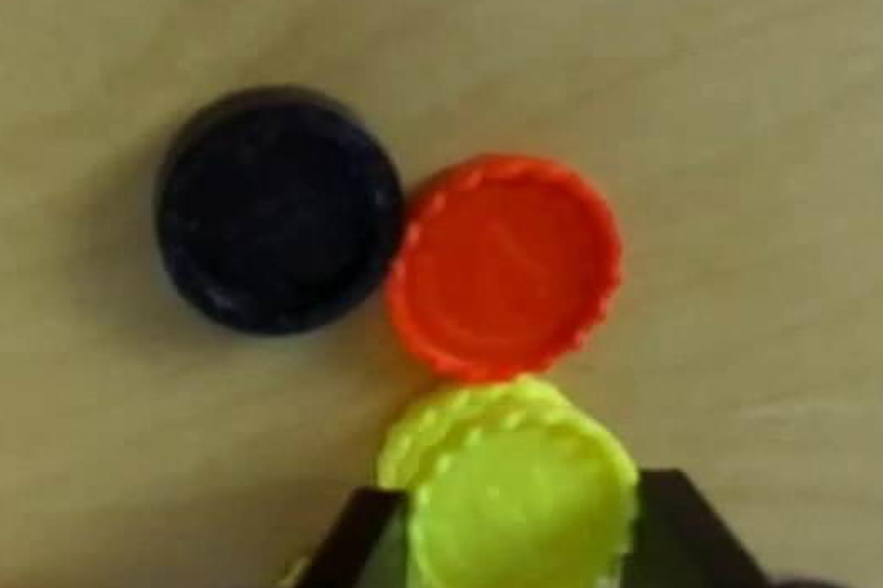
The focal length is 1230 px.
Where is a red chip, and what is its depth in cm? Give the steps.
Location: (503, 268)
Opposite edges: (470, 383), (542, 159)
Size in pixels = sqrt((542 - 470)**2 + (383 - 159)**2) = 235 px
Physical size ~ 3.4 cm
Depth = focal length * physical size / size in pixels = 1230 * 3.4 / 235 = 17.8 cm
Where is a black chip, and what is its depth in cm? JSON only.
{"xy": [280, 213], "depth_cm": 15.6}
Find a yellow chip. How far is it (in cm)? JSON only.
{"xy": [525, 530], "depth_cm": 17.4}
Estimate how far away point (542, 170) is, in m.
0.160
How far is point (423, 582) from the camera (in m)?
0.182
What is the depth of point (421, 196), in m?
0.164
